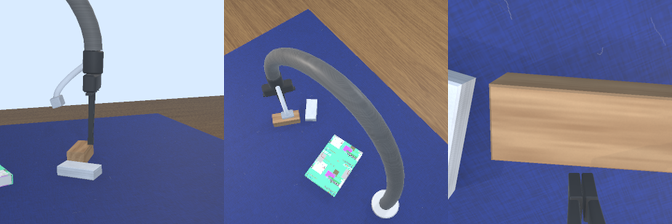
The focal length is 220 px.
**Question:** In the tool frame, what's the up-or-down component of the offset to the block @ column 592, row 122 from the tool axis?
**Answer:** In the gripper's own frame, the block @ column 592, row 122's up/down displacement from the approach line is 0.030 meters up.

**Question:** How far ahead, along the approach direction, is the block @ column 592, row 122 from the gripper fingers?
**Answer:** Ignoring sideways offset, the block @ column 592, row 122 is ahead of the fingertips along the tool axis by 0.007 meters.

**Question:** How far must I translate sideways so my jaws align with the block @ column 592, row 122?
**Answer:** The left-right offset of the block @ column 592, row 122 with respect to the end effector is 0.006 meters right.

